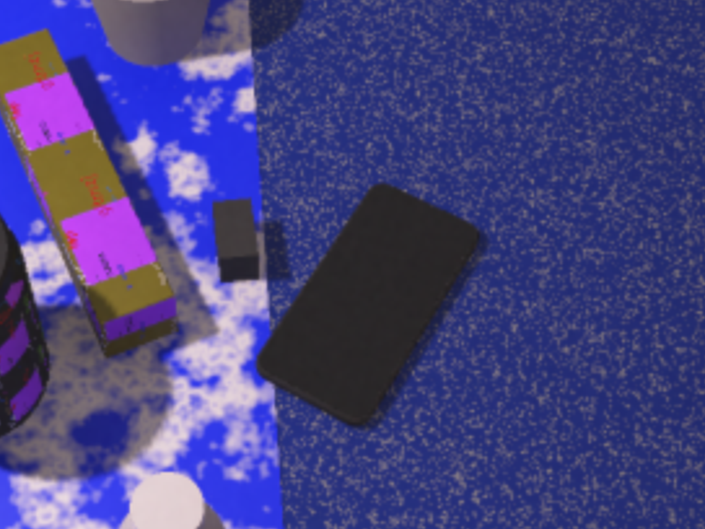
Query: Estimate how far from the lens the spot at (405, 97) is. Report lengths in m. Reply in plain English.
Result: The distance between the camera and the spot at (405, 97) comes out to 0.868 m.
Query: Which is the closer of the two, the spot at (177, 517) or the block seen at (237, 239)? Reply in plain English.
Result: Of the spot at (177, 517) and the block seen at (237, 239), nearest the camera position is the spot at (177, 517).
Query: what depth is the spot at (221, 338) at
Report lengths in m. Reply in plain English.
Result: The camera sees the spot at (221, 338) at a depth of 0.774 m.
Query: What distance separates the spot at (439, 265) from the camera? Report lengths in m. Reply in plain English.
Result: The z-distance from the camera to the spot at (439, 265) is 0.797 m.
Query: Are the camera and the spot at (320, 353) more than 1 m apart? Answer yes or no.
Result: No
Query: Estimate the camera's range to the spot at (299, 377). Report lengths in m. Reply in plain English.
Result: The z-distance from the camera to the spot at (299, 377) is 0.755 m.
